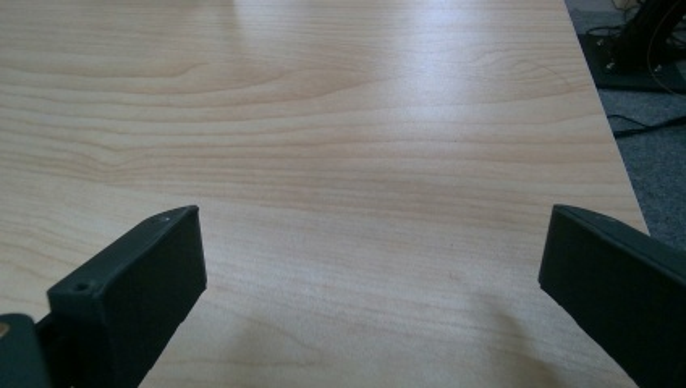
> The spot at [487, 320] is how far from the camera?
10.5cm from the camera.
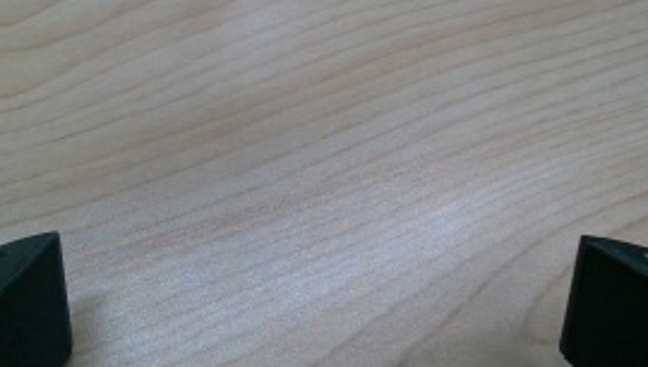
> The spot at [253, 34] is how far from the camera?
13.9cm from the camera.
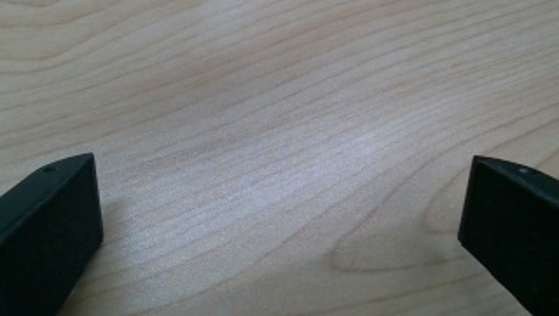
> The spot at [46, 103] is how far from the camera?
10.8cm from the camera.
